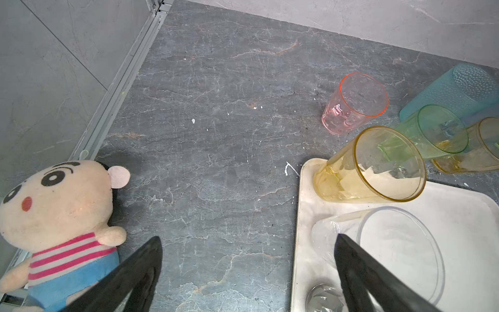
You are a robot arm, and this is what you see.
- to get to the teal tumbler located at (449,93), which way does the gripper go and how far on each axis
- right: 33.8 cm, up: 3.4 cm and forward: 23.8 cm
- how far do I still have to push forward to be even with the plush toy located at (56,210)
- approximately 8.9 cm
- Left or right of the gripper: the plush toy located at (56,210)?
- left
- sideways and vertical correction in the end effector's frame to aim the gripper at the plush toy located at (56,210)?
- left: 22.5 cm and down: 6.4 cm
